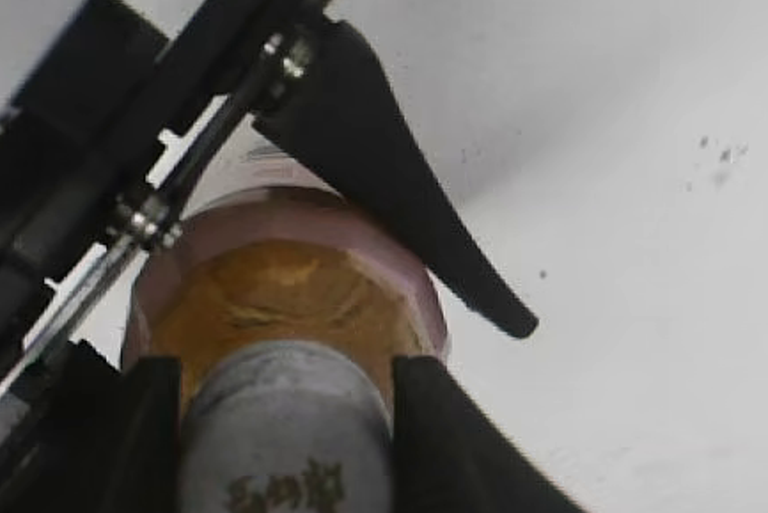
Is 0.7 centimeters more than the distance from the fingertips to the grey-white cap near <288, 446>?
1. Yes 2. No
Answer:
2. No
